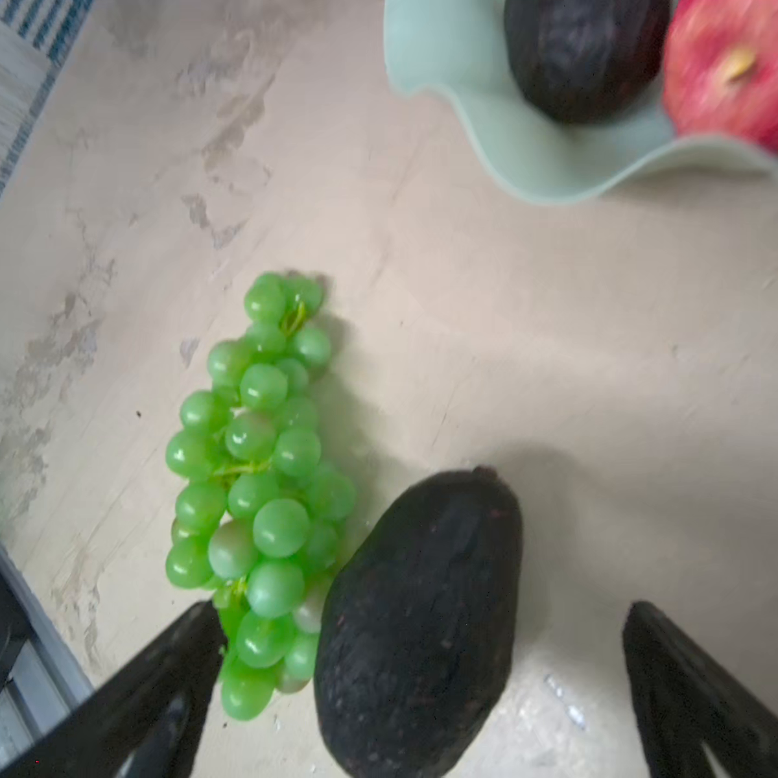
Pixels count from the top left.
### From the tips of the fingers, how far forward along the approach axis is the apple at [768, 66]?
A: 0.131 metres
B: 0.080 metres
B

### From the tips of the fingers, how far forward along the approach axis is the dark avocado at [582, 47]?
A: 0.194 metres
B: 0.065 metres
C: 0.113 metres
C

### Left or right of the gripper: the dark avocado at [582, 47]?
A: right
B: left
A

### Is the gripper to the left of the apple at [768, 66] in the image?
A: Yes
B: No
A

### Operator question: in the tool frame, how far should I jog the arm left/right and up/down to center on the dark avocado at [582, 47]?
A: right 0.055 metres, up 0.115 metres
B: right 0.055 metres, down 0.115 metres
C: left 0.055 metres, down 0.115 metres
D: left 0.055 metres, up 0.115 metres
A

